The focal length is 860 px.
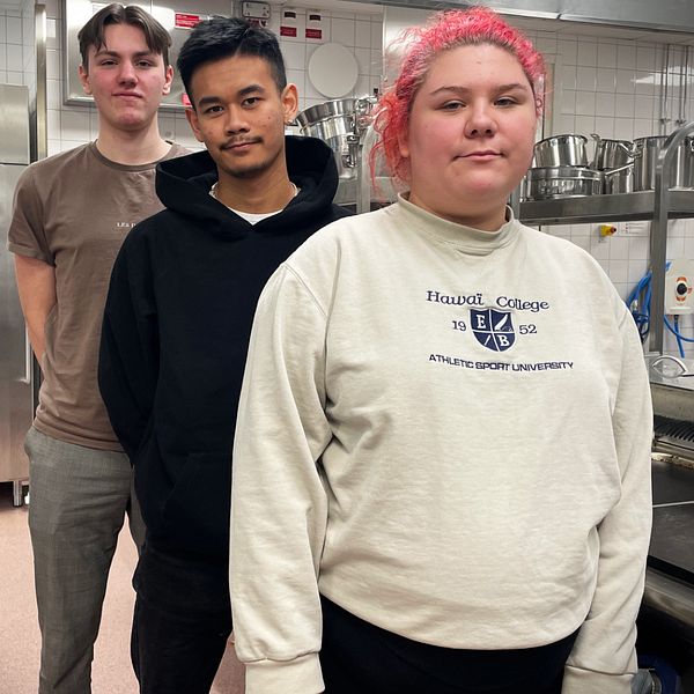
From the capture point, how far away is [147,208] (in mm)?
1871

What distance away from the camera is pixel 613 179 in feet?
10.6

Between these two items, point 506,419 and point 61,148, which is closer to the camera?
point 506,419

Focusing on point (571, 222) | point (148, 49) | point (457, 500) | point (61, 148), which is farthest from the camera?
point (61, 148)

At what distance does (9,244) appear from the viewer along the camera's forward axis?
1958 millimetres

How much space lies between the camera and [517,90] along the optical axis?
1.12 m

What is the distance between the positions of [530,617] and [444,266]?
17.8 inches

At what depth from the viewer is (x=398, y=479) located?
104cm

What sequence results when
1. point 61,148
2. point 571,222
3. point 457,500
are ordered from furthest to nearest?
point 61,148
point 571,222
point 457,500

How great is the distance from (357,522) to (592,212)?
7.22 feet

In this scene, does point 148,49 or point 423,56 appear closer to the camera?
point 423,56

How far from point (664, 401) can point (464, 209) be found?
1.09 m

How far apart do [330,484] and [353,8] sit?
4369 mm

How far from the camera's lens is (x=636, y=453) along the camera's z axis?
47.3 inches

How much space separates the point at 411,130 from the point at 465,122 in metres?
0.10

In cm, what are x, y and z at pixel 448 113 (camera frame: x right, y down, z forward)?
(13, -30, 110)

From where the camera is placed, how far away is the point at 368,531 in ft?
3.46

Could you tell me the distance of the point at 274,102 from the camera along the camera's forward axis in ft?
4.77

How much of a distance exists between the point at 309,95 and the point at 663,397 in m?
3.51

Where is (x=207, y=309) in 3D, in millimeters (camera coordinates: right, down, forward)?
(-228, -62, 1400)

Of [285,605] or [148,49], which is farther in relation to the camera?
[148,49]

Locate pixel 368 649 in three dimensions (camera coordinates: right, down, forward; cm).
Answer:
(3, 38, 108)

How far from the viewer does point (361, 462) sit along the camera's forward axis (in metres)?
1.06
